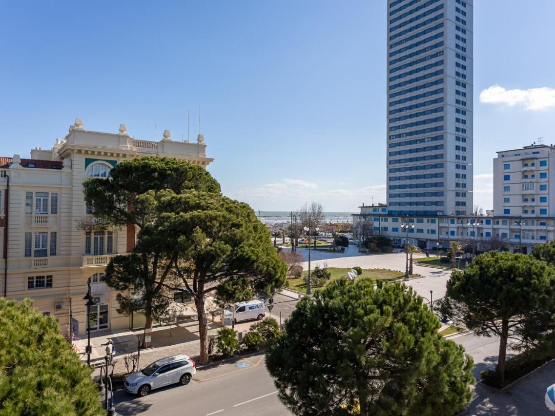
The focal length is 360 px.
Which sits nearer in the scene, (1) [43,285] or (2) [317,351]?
(2) [317,351]

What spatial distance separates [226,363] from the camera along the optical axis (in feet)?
64.5

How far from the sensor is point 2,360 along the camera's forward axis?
503 centimetres

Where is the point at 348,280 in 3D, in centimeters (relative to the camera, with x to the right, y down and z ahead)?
(206, 212, 1054)

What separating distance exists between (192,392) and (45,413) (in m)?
12.7

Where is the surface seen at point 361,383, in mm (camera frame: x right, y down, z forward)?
(2004, 4195, 8625)

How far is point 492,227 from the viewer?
65707mm

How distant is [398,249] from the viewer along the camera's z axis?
76419 millimetres

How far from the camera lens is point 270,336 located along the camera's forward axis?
2213cm

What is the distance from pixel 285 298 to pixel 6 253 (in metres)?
22.7

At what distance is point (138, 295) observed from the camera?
72.3 ft

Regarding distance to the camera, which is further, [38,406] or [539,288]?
[539,288]

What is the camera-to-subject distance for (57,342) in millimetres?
6199

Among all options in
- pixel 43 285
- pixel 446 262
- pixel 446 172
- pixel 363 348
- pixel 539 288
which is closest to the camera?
pixel 363 348

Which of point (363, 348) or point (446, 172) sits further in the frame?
point (446, 172)

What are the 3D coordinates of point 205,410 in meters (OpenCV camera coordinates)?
(-2.85, 8.05, 14.46)

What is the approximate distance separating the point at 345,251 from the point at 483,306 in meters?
59.0

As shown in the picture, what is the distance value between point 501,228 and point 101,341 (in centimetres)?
6573

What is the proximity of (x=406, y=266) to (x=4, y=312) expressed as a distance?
43.3m

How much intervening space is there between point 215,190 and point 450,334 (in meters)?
18.4

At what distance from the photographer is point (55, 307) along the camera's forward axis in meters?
24.0

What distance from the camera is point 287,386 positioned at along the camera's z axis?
958cm

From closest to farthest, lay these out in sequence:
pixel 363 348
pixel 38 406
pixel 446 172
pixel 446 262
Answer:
pixel 38 406 < pixel 363 348 < pixel 446 262 < pixel 446 172
